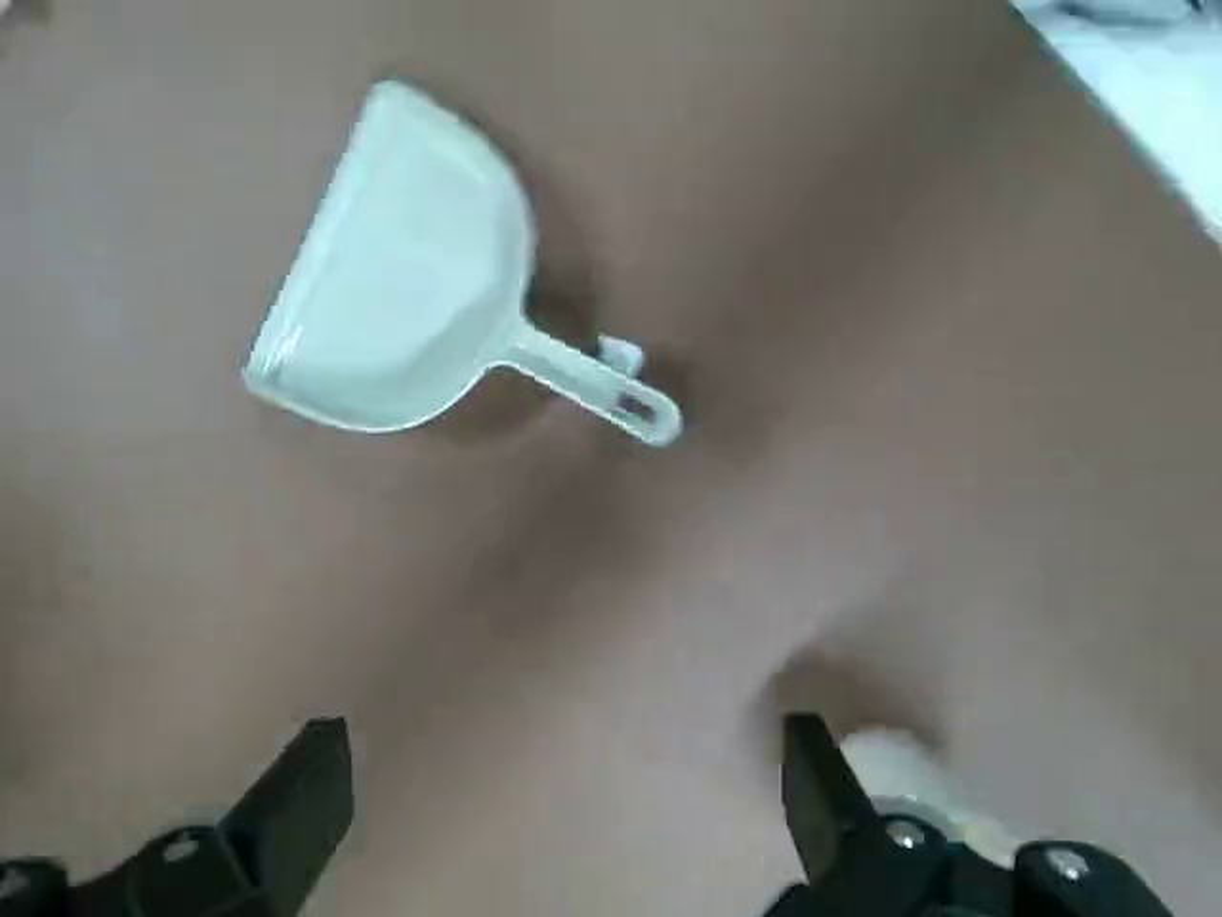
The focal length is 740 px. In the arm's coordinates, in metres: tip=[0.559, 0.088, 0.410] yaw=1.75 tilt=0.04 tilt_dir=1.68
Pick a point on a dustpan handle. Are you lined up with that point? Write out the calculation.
Dustpan handle: at (638, 409)
Where the gripper would land: (582, 471)
Error right in the picture ≈ 0.037 m
Error up in the picture ≈ 0.049 m
Picture right, in the arm's axes = (cos(yaw), sin(yaw)) = (cos(1.75), sin(1.75)) = (-0.178, 0.984)
Picture up, in the arm's axes = (-sin(yaw), cos(yaw)) = (-0.984, -0.178)
Move = error right × picture right + error up × picture up = 0.037 × (-0.178, 0.984) + 0.049 × (-0.984, -0.178) = (-0.055, 0.028) m
New position = tip + move = (0.559, 0.088) + (-0.055, 0.028) = (0.504, 0.116) m
Distance to move = √((-0.055)² + 0.028²) = 0.062 m
Lined up (within 0.02 m)? 0.062 ≥ 0.02, so no
